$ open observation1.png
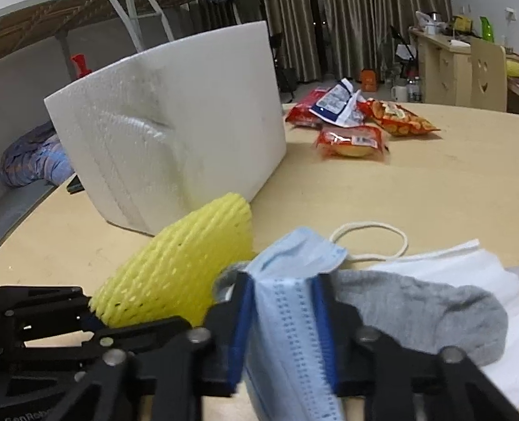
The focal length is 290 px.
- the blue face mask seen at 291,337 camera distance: 3.9 in.
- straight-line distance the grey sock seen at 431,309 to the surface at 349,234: 4.0 in.
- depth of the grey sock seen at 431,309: 4.7 in.
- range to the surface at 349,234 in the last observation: 8.4 in.
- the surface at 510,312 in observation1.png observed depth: 4.5 in.
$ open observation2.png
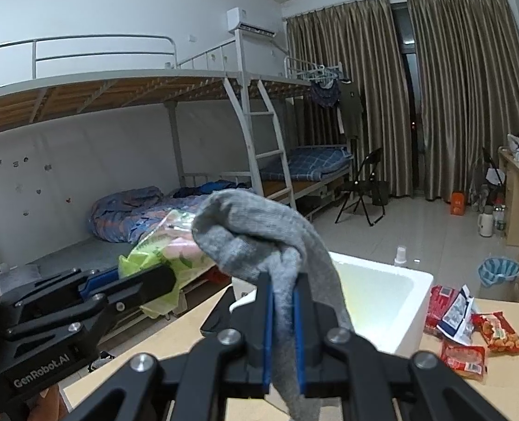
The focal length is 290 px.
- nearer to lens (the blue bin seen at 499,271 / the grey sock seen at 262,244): The grey sock.
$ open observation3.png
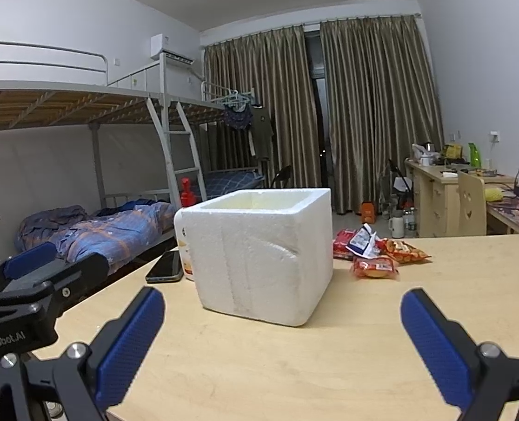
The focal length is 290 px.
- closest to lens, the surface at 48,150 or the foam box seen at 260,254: The foam box seen at 260,254.
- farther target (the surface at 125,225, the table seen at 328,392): The surface at 125,225.
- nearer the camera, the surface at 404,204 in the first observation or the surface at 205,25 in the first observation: The surface at 404,204 in the first observation.
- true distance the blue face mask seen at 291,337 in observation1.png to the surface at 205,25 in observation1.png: 165.5 in.
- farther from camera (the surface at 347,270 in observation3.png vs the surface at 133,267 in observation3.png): The surface at 133,267 in observation3.png.
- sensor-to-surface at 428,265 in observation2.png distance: 72.3 in.
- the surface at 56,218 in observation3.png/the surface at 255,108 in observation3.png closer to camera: The surface at 56,218 in observation3.png.
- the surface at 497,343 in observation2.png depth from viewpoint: 10.9 in.
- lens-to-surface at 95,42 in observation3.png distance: 89.1 in.
